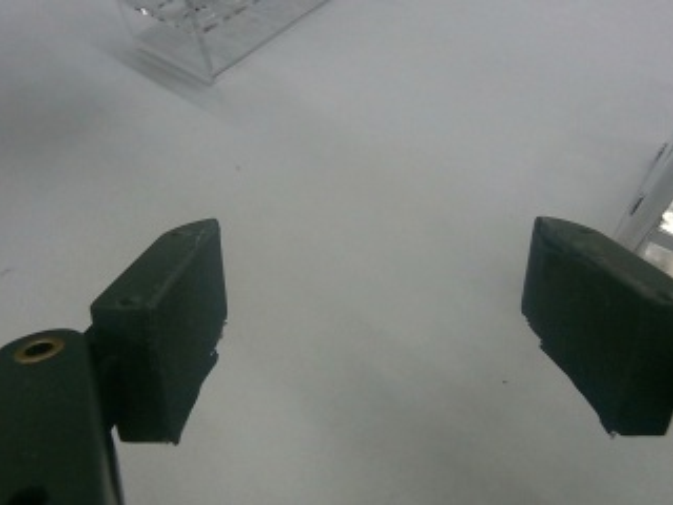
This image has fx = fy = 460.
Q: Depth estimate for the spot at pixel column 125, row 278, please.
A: 77 millimetres
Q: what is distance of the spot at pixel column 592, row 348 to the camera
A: 81 millimetres
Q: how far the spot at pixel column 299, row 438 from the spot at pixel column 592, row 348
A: 101 millimetres
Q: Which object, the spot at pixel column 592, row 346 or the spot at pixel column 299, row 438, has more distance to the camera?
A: The spot at pixel column 299, row 438
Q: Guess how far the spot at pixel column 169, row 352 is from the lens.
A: 73 millimetres
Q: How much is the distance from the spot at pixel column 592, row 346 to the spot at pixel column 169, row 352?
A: 73 millimetres
